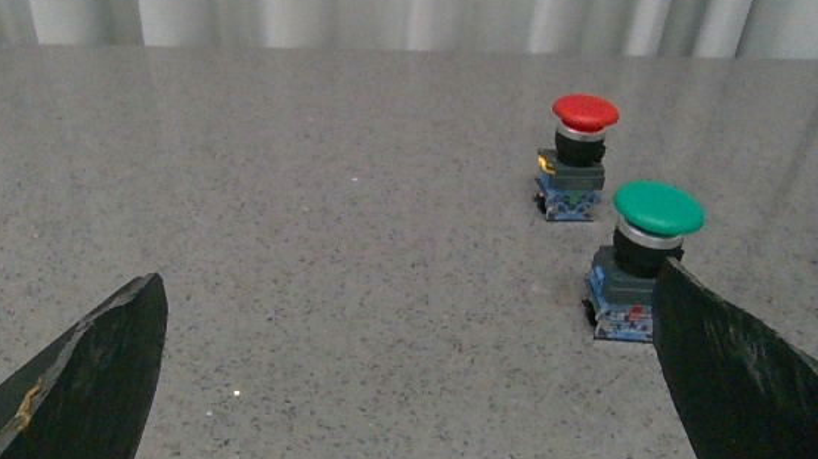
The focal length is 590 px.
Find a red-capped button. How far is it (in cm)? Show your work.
Location: (589, 114)
Opposite edges: (555, 113), (617, 113)
Span in the image = 617 - 555 = 62 px
Real span: about 3.6 cm
Distance = focal length * real span / span in the image = 590 * 3.6 / 62 = 34.3 cm
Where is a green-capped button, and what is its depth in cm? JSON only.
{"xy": [662, 210], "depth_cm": 26.1}
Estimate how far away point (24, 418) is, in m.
0.065
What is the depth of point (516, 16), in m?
0.653
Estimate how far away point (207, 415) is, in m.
0.250
